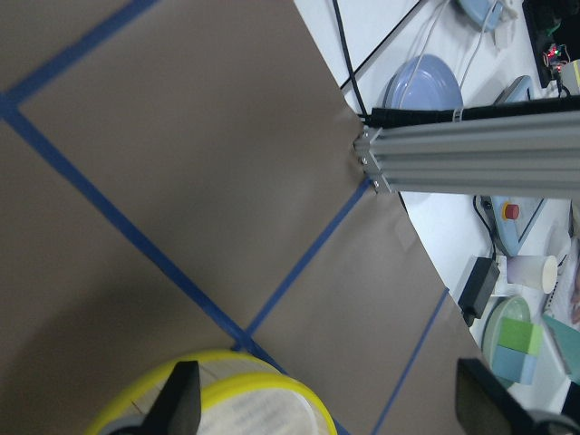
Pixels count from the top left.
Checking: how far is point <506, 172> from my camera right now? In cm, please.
32.9 cm.
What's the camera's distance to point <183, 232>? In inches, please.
12.7 in.
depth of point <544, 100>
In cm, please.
31.5 cm.
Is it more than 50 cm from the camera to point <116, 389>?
No.
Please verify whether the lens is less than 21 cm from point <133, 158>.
No.
